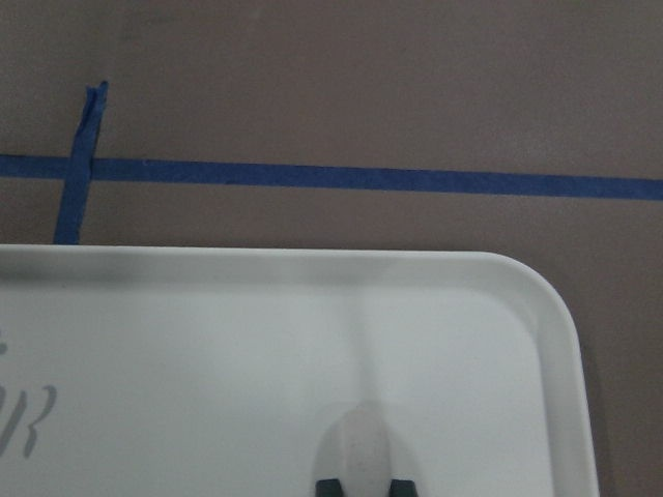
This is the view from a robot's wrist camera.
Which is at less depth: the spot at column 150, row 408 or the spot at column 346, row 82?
The spot at column 150, row 408.
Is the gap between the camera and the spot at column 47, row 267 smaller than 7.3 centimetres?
No.
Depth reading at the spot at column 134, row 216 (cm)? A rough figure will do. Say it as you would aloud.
Nineteen centimetres.
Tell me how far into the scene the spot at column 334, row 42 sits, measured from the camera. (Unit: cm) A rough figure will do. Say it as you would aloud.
Twenty-two centimetres.
